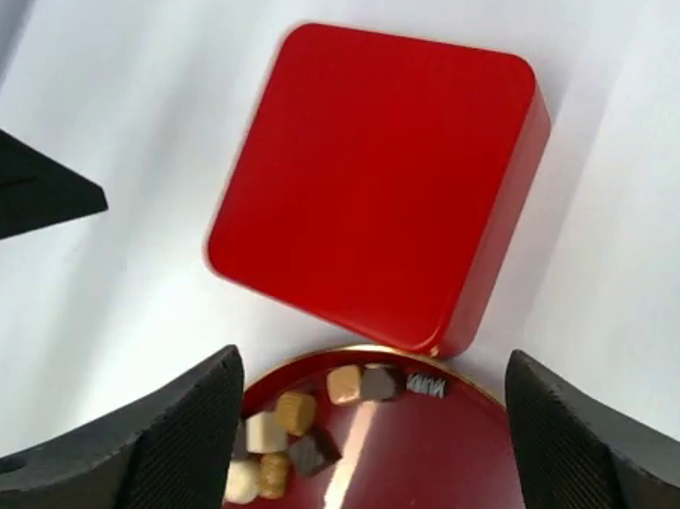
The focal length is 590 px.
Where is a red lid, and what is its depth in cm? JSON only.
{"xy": [358, 209], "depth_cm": 35.3}
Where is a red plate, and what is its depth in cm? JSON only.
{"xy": [422, 485], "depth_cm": 38.1}
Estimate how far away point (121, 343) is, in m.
0.500
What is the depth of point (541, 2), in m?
0.396
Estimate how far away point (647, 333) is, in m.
0.343
